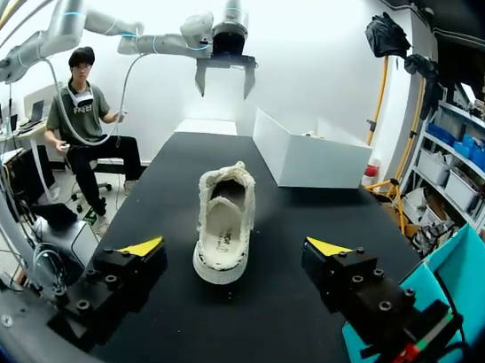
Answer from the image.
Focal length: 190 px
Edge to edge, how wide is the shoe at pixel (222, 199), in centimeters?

Something like 7.4cm.

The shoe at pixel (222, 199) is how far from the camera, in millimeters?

Depth: 276mm.

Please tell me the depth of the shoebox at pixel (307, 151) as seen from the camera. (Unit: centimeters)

Looks like 43.2cm.

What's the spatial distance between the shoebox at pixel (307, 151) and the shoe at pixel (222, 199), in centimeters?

Around 26.6cm.

